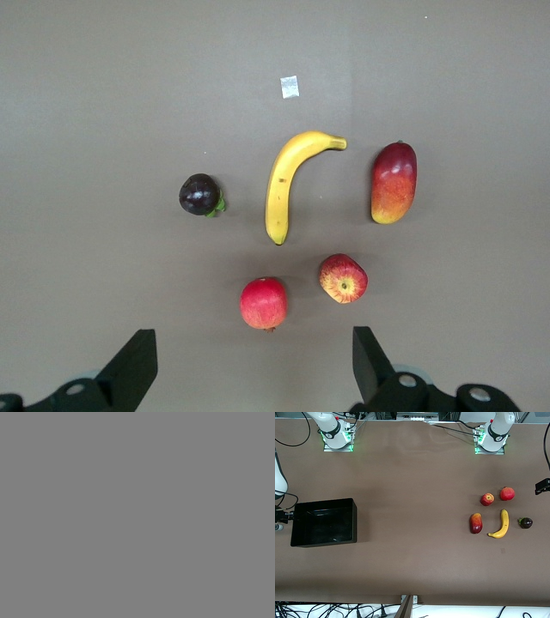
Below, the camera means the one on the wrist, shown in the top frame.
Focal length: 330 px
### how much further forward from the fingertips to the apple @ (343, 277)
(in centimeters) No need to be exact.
~32 centimeters

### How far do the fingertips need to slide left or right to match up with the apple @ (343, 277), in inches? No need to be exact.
right: 4 inches

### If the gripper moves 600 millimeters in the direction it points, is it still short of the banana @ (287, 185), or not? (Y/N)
N

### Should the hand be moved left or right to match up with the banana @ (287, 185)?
right

